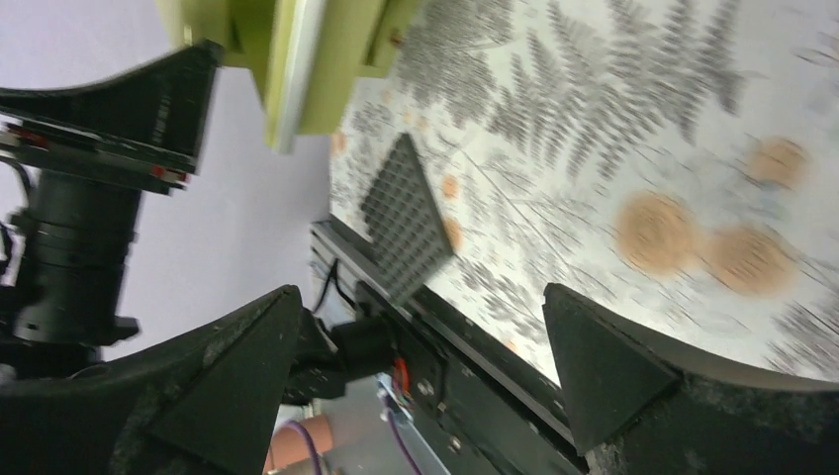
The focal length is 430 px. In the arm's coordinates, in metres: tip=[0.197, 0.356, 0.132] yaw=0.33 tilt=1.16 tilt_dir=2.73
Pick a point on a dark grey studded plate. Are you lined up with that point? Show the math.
Dark grey studded plate: at (406, 232)
Spot straight below the gripper: (643, 251)
Error right in the image ≈ -0.230 m
Error up in the image ≈ -0.024 m (as if seen from straight overhead; perspective puts the point's pixel above the landing spot)
Image right, in the arm's axes = (cos(yaw), sin(yaw)) = (cos(0.33), sin(0.33)) = (0.946, 0.324)
Image up, in the arm's axes = (-sin(yaw), cos(yaw)) = (-0.324, 0.946)
Move = error right × image right + error up × image up = -0.230 × (0.946, 0.324) + (-0.024) × (-0.324, 0.946) = (-0.210, -0.097) m
Goal = tip + move = (0.197, 0.356) + (-0.210, -0.097) = (-0.013, 0.259) m
Length of the move = √((-0.210)² + (-0.097)²) = 0.231 m
Lined up (within 0.02 m)? 0.231 ≥ 0.02, so no
